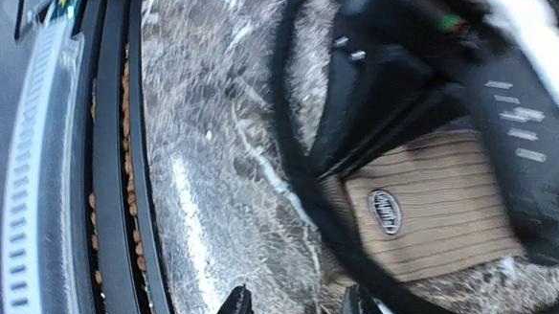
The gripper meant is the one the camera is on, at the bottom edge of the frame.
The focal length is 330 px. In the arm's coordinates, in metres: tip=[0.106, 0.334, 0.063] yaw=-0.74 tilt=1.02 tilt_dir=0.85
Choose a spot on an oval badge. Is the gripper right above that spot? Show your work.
Oval badge: at (384, 206)
Going straight down, the gripper lands at: (304, 308)
Offset right in the picture ≈ 0.041 m
Offset up in the picture ≈ 0.050 m
Picture right, in the arm's axes = (cos(yaw), sin(yaw)) = (cos(-0.74), sin(-0.74)) = (0.738, -0.674)
Picture up, in the arm's axes = (-sin(yaw), cos(yaw)) = (0.674, 0.738)
Move = offset right * picture right + offset up * picture up = 0.041 * (0.738, -0.674) + 0.050 * (0.674, 0.738) = (0.064, 0.009) m
Goal = tip + move = (0.106, 0.334) + (0.064, 0.009) = (0.170, 0.343) m
Distance to move = sqrt(0.064^2 + 0.009^2) = 0.065 m
Lined up (within 0.02 m)? 0.065 >= 0.02, so no
